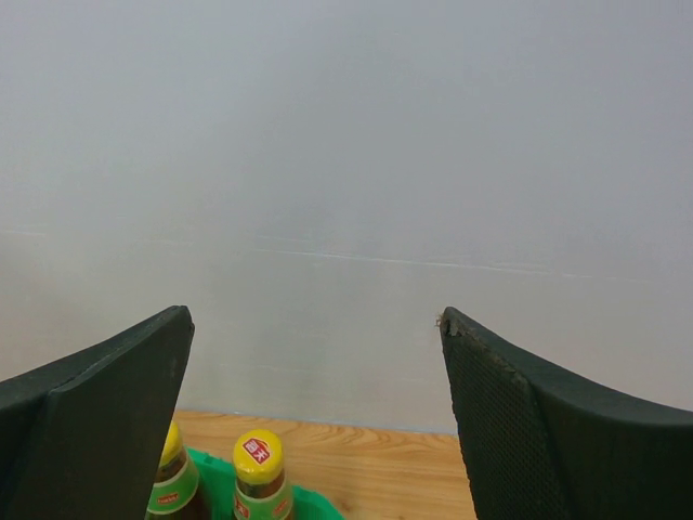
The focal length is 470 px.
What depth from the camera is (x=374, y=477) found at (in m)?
0.482

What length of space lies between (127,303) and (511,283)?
0.349 metres

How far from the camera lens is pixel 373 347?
0.452 metres

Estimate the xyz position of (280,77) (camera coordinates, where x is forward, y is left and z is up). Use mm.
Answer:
(304, 43, 120)

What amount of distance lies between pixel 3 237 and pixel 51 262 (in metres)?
0.043

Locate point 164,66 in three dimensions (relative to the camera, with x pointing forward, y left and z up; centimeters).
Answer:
(30.2, 12.1, 12.8)

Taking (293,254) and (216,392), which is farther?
(216,392)

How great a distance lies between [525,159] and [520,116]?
0.033 metres

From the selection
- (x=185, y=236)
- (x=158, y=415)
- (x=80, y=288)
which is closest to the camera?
(x=158, y=415)

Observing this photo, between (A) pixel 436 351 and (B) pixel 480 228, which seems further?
(A) pixel 436 351

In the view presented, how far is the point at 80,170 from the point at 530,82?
33.0 cm

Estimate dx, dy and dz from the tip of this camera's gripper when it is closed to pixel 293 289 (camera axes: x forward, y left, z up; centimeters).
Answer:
(26.4, 3.5, -0.8)

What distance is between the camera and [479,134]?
1.055 feet

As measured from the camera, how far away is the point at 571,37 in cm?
28.3

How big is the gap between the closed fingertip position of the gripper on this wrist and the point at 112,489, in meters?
0.071

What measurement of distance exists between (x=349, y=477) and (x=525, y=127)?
1.223 ft

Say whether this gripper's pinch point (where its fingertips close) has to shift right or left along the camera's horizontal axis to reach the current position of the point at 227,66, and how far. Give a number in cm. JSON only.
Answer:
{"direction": "left", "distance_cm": 6.6}

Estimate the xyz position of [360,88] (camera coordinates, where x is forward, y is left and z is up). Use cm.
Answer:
(30.6, -0.9, 11.3)

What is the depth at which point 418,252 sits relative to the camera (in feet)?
1.256

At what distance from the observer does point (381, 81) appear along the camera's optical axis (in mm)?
303

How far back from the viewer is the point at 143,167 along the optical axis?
0.347 metres

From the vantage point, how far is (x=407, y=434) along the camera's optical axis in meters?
0.523

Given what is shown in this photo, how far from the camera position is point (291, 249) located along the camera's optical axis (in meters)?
0.387

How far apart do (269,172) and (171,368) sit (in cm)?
23.4

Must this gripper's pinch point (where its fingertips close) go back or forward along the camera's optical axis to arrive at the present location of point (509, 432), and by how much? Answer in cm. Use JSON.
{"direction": "back", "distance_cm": 5.8}

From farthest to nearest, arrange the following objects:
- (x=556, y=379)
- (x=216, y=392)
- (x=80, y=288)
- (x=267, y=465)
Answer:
(x=216, y=392) → (x=80, y=288) → (x=267, y=465) → (x=556, y=379)

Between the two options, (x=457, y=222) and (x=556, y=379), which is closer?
(x=556, y=379)
